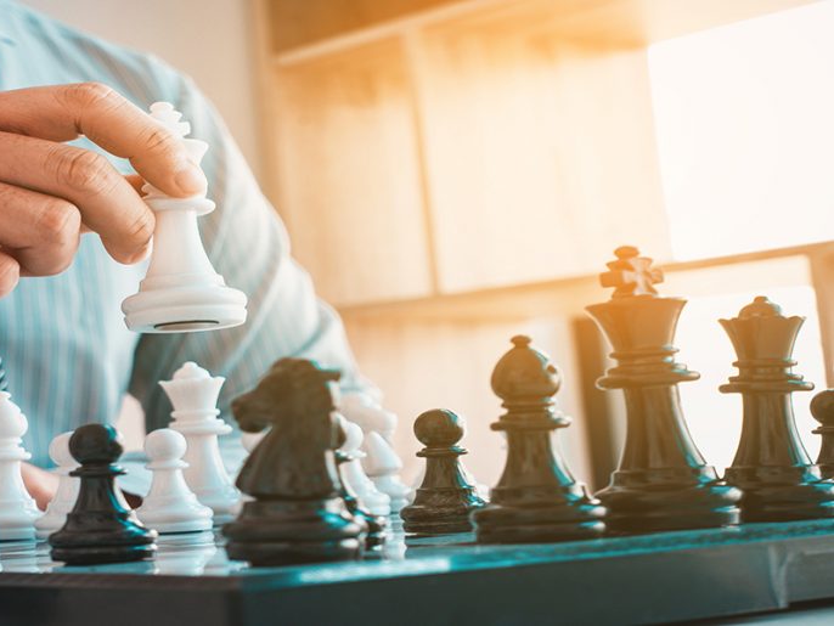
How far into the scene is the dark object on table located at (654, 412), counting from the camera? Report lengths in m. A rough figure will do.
0.58 m

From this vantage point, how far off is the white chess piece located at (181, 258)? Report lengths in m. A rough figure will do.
0.66 m

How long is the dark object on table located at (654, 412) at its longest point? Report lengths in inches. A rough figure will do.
3 in

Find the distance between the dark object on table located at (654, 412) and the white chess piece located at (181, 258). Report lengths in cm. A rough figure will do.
17 cm

